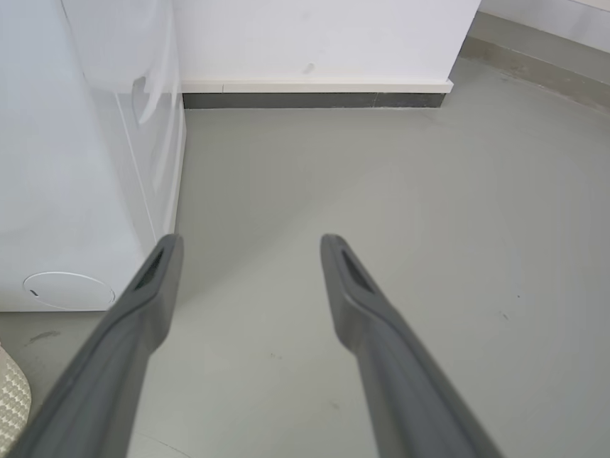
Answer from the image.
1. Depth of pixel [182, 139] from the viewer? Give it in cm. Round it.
73 centimetres.
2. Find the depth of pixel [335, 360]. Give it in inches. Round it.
20 inches.
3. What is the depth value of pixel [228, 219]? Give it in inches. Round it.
26 inches.
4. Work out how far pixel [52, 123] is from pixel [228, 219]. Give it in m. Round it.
0.43 metres.
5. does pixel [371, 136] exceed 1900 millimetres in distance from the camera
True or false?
False.
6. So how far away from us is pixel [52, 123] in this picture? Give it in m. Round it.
0.24 metres.
